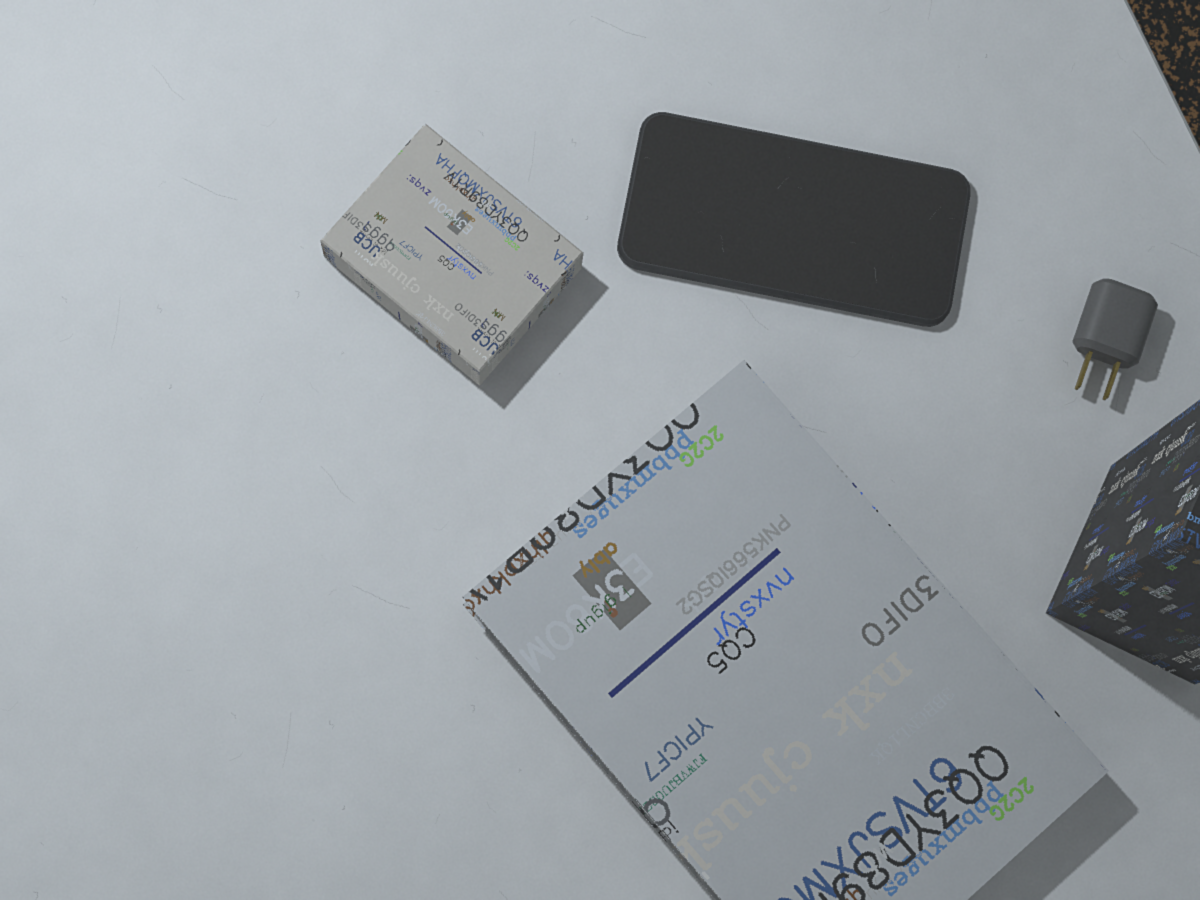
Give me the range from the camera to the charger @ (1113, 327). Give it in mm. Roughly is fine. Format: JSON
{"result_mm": 1061}
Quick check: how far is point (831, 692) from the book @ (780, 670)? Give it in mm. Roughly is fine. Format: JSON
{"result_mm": 23}
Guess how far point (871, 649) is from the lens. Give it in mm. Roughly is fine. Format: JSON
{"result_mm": 1024}
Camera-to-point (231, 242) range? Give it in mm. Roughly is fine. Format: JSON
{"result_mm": 1069}
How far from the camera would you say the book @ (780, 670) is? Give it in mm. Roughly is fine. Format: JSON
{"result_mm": 1020}
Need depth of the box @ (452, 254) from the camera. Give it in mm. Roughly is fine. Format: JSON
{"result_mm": 1044}
